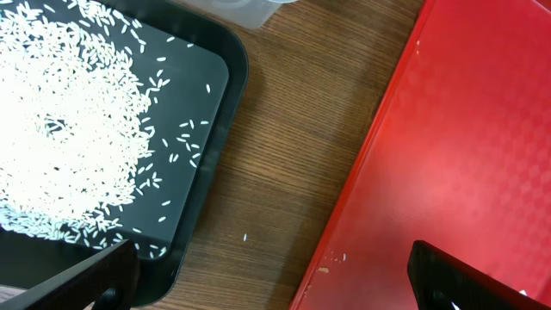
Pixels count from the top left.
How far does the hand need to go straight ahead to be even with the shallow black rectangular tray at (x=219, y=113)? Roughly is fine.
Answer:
13 cm
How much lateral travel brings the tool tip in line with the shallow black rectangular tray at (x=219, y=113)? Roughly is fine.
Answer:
left 4 cm
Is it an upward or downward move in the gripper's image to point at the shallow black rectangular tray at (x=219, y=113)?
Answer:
up
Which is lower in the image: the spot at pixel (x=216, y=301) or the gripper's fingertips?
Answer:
the spot at pixel (x=216, y=301)
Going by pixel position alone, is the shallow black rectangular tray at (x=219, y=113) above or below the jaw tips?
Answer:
above
